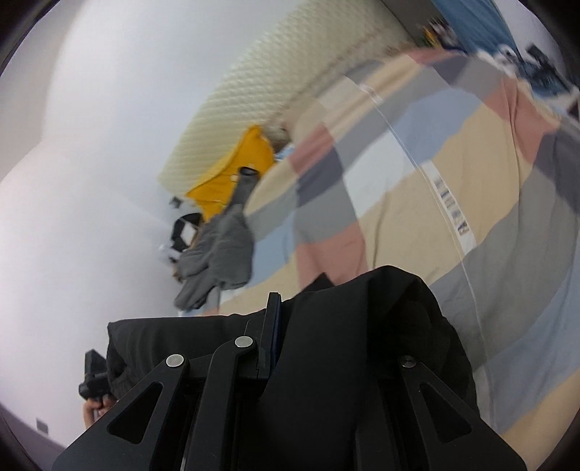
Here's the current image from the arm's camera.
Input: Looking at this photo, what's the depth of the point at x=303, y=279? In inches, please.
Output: About 20.0in.
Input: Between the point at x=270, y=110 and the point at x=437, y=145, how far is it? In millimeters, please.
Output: Around 905mm, point to point.
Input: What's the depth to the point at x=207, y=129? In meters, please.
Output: 1.103m or so.
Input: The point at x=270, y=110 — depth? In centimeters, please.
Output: Somewhere near 102.3cm.
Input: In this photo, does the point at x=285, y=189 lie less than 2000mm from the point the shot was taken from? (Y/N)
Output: Y
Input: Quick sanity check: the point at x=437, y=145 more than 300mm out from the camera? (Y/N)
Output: Y
